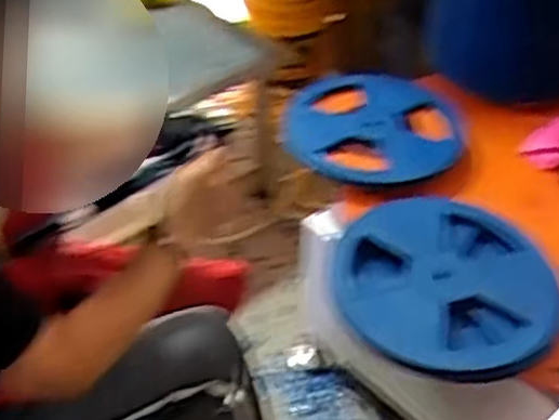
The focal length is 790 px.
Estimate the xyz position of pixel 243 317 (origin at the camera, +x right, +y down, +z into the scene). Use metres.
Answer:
(-0.071, 0.215, 1.575)

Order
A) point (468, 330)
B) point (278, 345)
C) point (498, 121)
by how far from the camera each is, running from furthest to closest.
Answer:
point (278, 345)
point (498, 121)
point (468, 330)

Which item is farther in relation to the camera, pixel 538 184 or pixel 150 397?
pixel 538 184

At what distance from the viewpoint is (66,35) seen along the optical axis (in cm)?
138.3

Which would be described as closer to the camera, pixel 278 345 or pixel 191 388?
pixel 191 388

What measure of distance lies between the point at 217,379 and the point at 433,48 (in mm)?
698

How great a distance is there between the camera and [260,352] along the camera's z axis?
1550 millimetres

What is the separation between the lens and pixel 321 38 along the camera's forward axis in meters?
1.861

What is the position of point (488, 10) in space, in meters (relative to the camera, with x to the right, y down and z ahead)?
(0.384, -0.367, 1.437)

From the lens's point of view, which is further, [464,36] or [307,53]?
[307,53]

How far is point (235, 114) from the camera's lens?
1851mm

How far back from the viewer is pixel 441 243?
1.098 metres

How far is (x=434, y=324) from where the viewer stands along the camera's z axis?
1003mm

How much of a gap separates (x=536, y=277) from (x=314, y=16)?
3.188 ft

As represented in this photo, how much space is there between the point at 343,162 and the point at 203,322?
35.1 cm

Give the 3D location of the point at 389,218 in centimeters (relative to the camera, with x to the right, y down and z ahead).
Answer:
(15.8, 1.2, 112.5)

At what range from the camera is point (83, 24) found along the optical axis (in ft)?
4.572

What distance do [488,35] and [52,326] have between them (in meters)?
0.964

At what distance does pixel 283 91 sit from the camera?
1.902m

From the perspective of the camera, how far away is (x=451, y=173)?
1.273 m

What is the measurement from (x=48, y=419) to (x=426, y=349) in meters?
0.498

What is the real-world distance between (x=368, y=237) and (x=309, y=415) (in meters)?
0.536

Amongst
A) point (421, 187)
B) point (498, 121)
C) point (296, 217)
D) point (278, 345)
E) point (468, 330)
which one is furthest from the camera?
point (296, 217)
